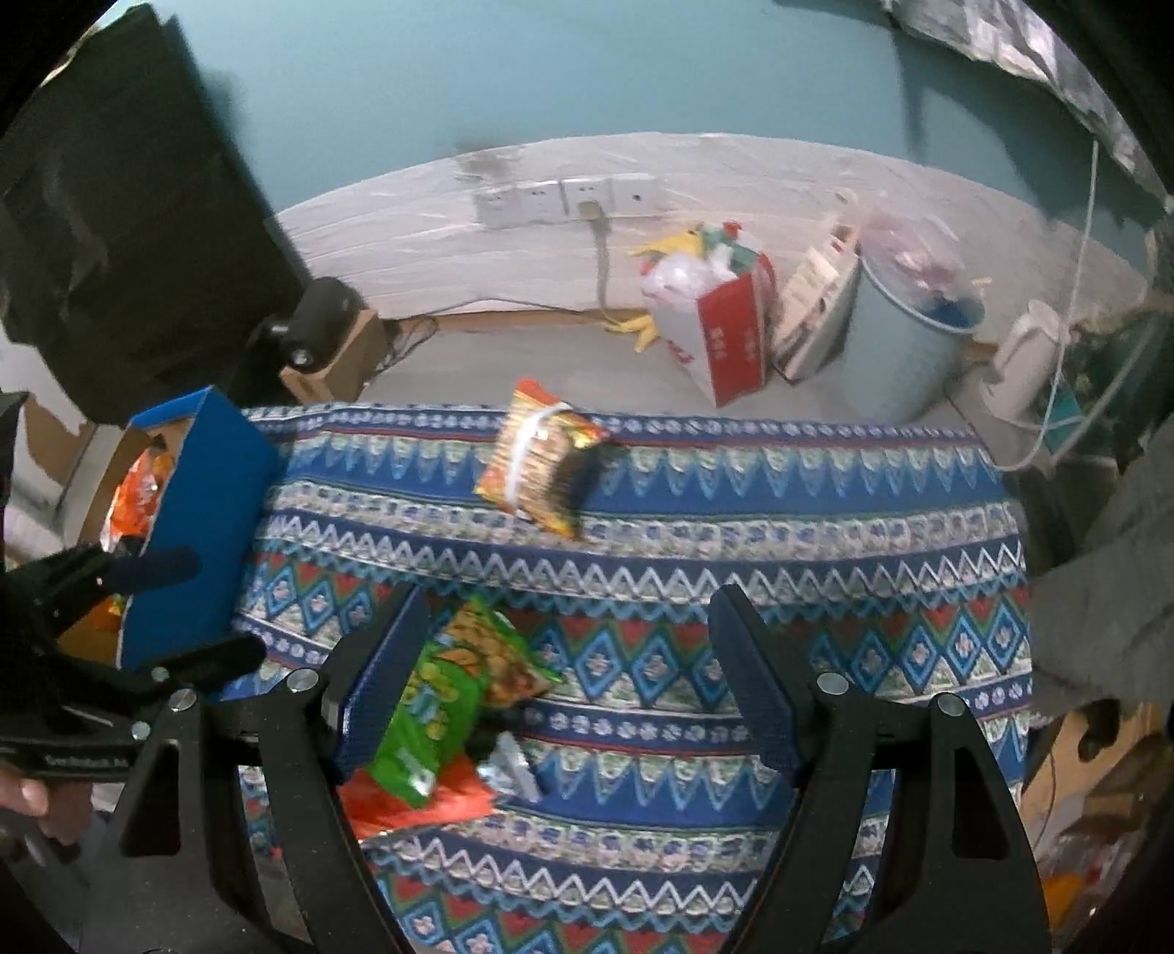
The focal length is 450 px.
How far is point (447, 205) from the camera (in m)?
0.74
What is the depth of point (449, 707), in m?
0.21
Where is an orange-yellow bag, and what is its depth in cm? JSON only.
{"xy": [544, 459], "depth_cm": 27.6}
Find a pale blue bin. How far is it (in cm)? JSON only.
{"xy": [907, 338], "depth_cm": 51.2}
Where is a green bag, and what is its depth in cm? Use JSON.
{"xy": [441, 705], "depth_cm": 20.5}
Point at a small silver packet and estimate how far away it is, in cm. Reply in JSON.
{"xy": [511, 767], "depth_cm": 22.9}
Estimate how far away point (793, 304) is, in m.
0.68
